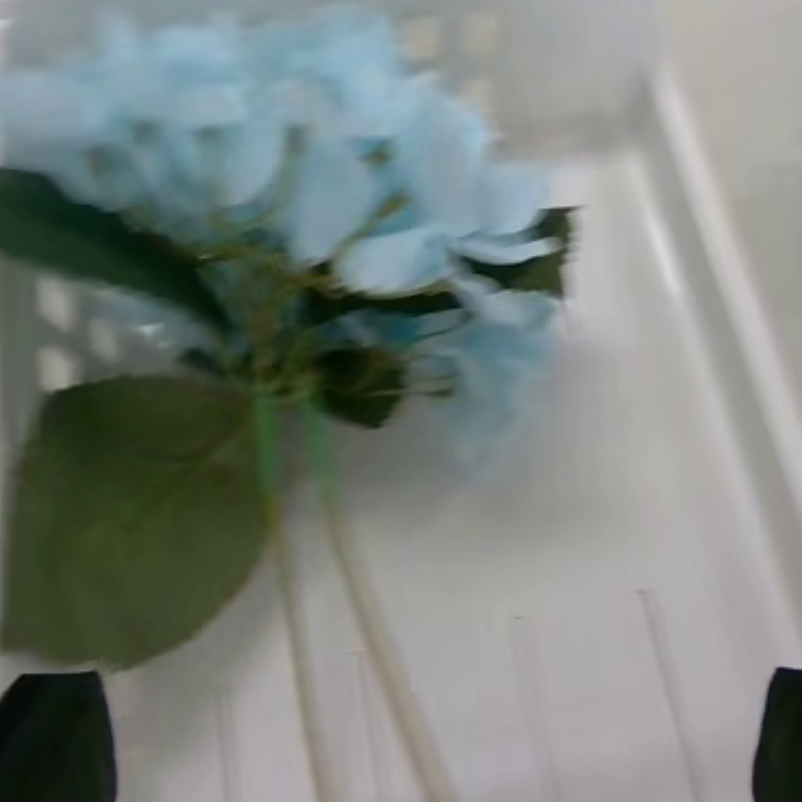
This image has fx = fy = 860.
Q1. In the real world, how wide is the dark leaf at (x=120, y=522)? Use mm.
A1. About 82mm across.

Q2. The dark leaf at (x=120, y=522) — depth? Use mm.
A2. 263mm.

